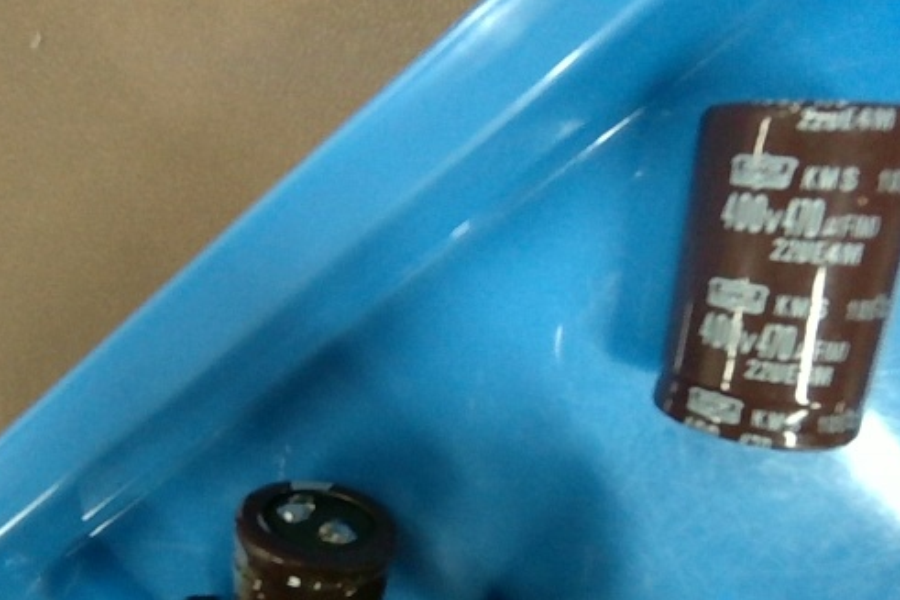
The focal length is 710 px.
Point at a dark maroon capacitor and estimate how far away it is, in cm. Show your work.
Pixel: (805, 197)
Endpoints: (766, 447), (824, 103)
Size in the image = sqrt((824 - 766)^2 + (447 - 103)^2) = 349 px
Physical size ≈ 4.5 cm
Depth = focal length * physical size / size in the image = 710 * 4.5 / 349 = 9.2 cm
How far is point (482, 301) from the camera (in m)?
0.128
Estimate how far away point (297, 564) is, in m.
0.112
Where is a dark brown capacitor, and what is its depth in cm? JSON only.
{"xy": [312, 540], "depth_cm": 11.9}
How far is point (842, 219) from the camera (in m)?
0.089
